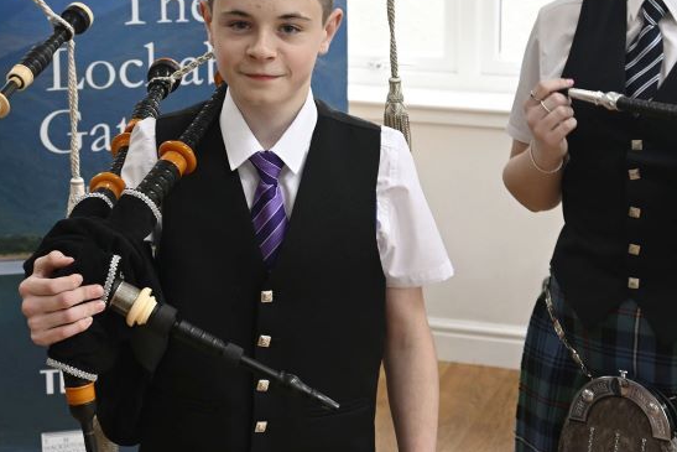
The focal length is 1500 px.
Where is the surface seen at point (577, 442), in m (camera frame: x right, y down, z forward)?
(0.32, 0.29, 2.04)

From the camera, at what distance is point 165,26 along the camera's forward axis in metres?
2.77

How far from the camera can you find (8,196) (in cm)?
282

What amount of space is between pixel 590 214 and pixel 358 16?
93.3 inches

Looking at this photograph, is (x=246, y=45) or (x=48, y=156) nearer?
(x=246, y=45)

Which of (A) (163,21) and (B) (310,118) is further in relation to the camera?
(A) (163,21)

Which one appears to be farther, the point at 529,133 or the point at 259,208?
the point at 529,133

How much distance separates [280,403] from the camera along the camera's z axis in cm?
168

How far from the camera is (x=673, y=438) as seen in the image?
197 cm

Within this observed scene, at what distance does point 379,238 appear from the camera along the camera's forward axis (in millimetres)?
1734

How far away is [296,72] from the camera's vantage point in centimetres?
166

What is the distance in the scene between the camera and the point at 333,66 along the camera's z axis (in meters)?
2.83

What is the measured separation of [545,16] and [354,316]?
604mm

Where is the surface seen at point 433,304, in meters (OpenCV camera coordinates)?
(0.26, 0.21, 4.15)

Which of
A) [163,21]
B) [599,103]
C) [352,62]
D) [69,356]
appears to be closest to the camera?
[69,356]

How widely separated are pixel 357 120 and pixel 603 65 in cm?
39

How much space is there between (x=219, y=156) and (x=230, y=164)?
17 mm

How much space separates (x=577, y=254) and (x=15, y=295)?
4.11ft

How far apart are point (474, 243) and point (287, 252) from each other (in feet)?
7.96

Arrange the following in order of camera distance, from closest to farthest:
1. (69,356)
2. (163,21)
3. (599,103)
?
1. (69,356)
2. (599,103)
3. (163,21)

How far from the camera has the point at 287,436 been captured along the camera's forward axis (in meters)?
1.69

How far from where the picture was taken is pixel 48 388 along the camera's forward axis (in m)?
2.89

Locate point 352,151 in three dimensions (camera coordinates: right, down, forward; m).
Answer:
(0.02, -0.09, 1.74)
